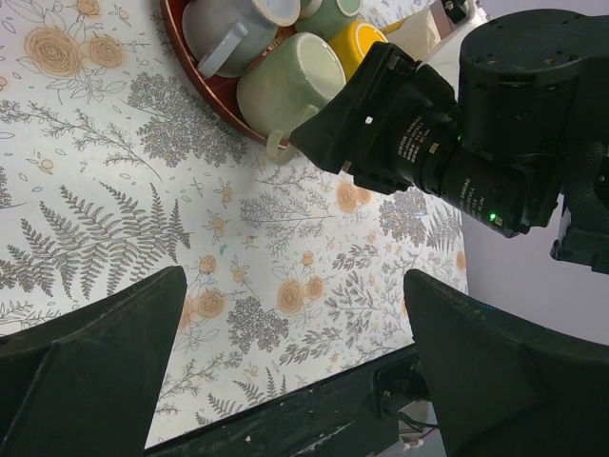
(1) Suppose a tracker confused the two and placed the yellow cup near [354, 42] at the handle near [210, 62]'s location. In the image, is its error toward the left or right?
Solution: Left.
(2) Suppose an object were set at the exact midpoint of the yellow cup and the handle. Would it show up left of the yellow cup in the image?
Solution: Yes.
